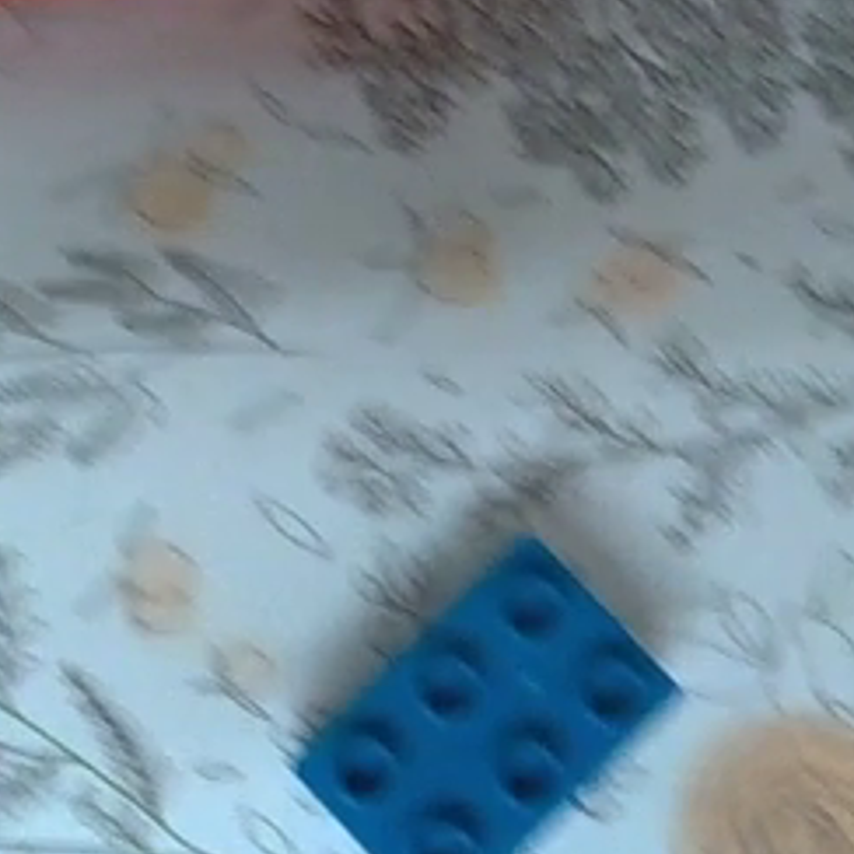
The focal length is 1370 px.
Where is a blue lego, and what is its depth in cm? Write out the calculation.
Location: (491, 719)
Edge pixels: (365, 845), (603, 607)
Size in the image = √((603 − 365)² + (845 − 607)²) = 337 px
Real size ≈ 4.7 cm
Distance from the camera = focal length × real size ÷ size in the image = 1370 × 4.7 ÷ 337 = 19.1 cm
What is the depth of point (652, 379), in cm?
21.9
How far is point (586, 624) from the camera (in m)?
0.19
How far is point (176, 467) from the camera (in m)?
0.21
